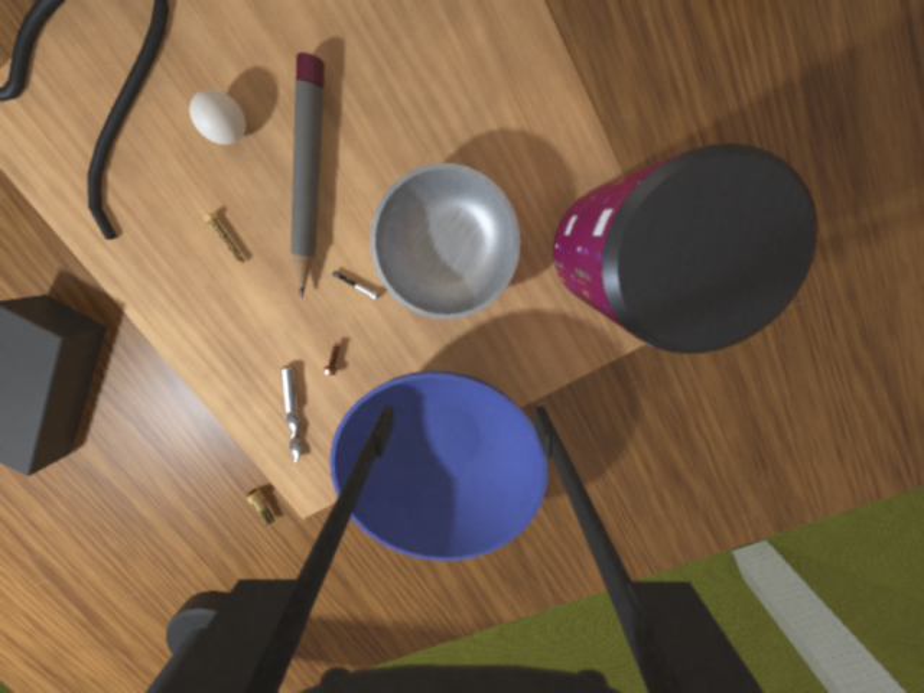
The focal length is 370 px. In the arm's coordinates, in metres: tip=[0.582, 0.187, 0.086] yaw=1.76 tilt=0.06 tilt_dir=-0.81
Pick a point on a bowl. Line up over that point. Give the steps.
Bowl: at (445, 240)
Going straight down, the gripper lands at: (467, 379)
Error right in the image ≈ -0.017 m
Error up in the image ≈ 0.077 m
Image right, in the arm's axes = (cos(yaw), sin(yaw)) = (cos(1.76), sin(1.76)) = (-0.188, 0.982)
Image up, in the arm's axes = (-sin(yaw), cos(yaw)) = (-0.982, -0.188)
Move = error right × image right + error up × image up = -0.017 × (-0.188, 0.982) + 0.077 × (-0.982, -0.188) = (-0.072, -0.031) m
Goal = tip + move = (0.582, 0.187) + (-0.072, -0.031) = (0.510, 0.156) m
Length of the move = √((-0.072)² + (-0.031)²) = 0.078 m
Lined up already (within 0.02 m)? 0.078 ≥ 0.02, so no
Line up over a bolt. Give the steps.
Bolt: at (357, 285)
Going straight down, the gripper lands at: (467, 379)
Error right in the image ≈ -0.076 m
Error up in the image ≈ 0.047 m
Image right, in the arm's axes = (cos(yaw), sin(yaw)) = (cos(1.76), sin(1.76)) = (-0.188, 0.982)
Image up, in the arm's axes = (-sin(yaw), cos(yaw)) = (-0.982, -0.188)
Move = error right × image right + error up × image up = -0.076 × (-0.188, 0.982) + 0.047 × (-0.982, -0.188) = (-0.032, -0.083) m
Goal = tip + move = (0.582, 0.187) + (-0.032, -0.083) = (0.550, 0.104) m
Length of the move = √((-0.032)² + (-0.083)²) = 0.089 m
Lined up already (within 0.02 m)? 0.089 ≥ 0.02, so no
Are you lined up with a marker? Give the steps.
Marker: at (306, 162)
Going straight down, the gripper lands at: (467, 379)
Error right in the image ≈ -0.098 m
Error up in the image ≈ 0.121 m
Image right, in the arm's axes = (cos(yaw), sin(yaw)) = (cos(1.76), sin(1.76)) = (-0.188, 0.982)
Image up, in the arm's axes = (-sin(yaw), cos(yaw)) = (-0.982, -0.188)
Move = error right × image right + error up × image up = -0.098 × (-0.188, 0.982) + 0.121 × (-0.982, -0.188) = (-0.100, -0.119) m
Goal = tip + move = (0.582, 0.187) + (-0.100, -0.119) = (0.482, 0.068) m
Length of the move = √((-0.100)² + (-0.119)²) = 0.155 m
Lined up (within 0.02 m)? 0.155 ≥ 0.02, so no
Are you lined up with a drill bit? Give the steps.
Drill bit: at (292, 409)
Going straight down, the gripper lands at: (467, 379)
Error right in the image ≈ -0.132 m
Error up in the image ≈ -0.045 m
Image right, in the arm's axes = (cos(yaw), sin(yaw)) = (cos(1.76), sin(1.76)) = (-0.188, 0.982)
Image up, in the arm's axes = (-sin(yaw), cos(yaw)) = (-0.982, -0.188)
Move = error right × image right + error up × image up = -0.132 × (-0.188, 0.982) + (-0.045) × (-0.982, -0.188) = (0.069, -0.121) m
Goal = tip + move = (0.582, 0.187) + (0.069, -0.121) = (0.651, 0.066) m
Length of the move = √(0.069² + (-0.121)²) = 0.139 m
Lined up (within 0.02 m)? 0.139 ≥ 0.02, so no
